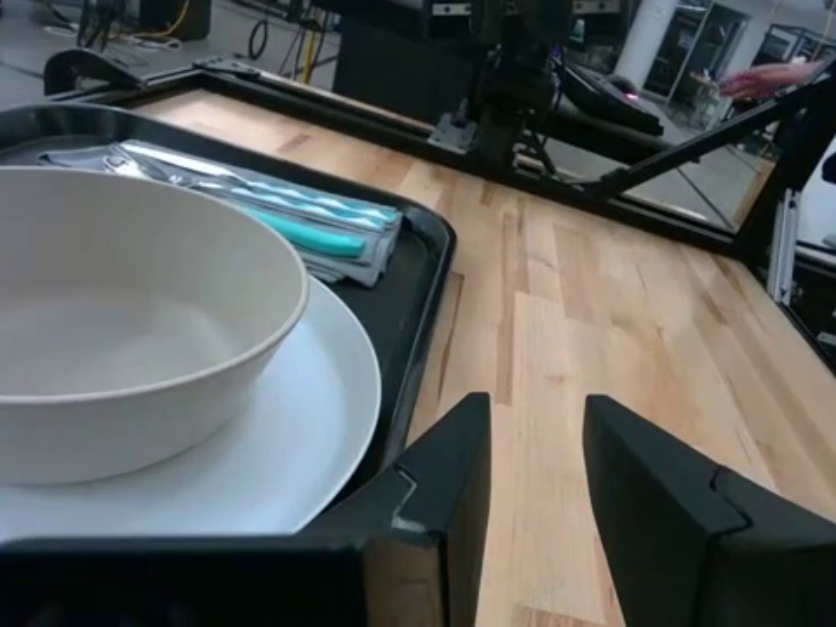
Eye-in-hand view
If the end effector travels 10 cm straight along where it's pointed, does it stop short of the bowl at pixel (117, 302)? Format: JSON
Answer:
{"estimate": true}
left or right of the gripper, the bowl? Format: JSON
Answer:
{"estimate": "left"}
